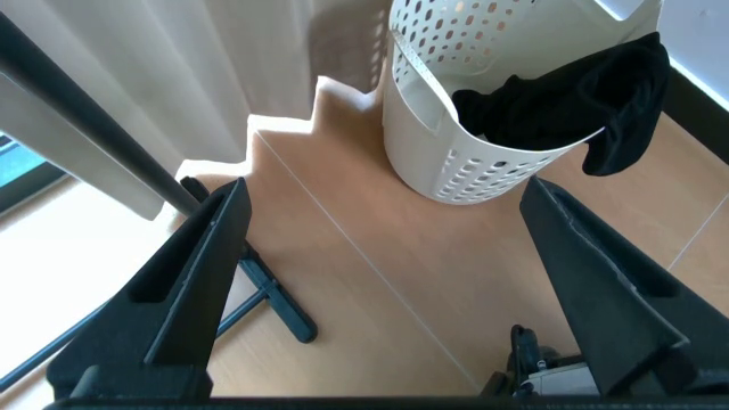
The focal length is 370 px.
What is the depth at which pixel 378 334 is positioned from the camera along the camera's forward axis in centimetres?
71.7

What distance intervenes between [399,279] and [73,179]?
707 millimetres

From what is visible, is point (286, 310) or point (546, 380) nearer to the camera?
point (546, 380)

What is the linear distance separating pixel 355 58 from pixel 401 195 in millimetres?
306

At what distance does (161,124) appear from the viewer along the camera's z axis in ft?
2.12

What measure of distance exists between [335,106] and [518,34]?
1.388 feet

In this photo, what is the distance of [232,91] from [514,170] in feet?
1.69

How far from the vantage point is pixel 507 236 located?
0.80m

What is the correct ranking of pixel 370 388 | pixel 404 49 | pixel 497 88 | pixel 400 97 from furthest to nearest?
pixel 497 88 > pixel 370 388 > pixel 400 97 > pixel 404 49

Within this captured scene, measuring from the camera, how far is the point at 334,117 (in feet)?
2.89

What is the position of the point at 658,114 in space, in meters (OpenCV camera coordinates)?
(0.481, -0.142, 0.582)

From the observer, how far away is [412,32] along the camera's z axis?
724 millimetres

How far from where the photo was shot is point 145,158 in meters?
0.34

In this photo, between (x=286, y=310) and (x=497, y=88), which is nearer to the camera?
(x=286, y=310)

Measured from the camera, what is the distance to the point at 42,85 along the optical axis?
0.749 feet

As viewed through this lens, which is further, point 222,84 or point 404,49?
point 222,84

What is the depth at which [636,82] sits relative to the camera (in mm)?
538

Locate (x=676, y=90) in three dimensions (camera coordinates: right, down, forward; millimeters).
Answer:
(783, -278, 897)

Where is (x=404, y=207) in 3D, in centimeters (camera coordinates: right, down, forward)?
(10.4, 0.8, 81.2)

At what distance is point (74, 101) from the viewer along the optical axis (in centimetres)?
25.1

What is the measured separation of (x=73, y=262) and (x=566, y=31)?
104.6cm

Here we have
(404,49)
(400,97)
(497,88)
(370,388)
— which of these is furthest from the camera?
(497,88)

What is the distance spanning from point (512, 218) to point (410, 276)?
267 mm
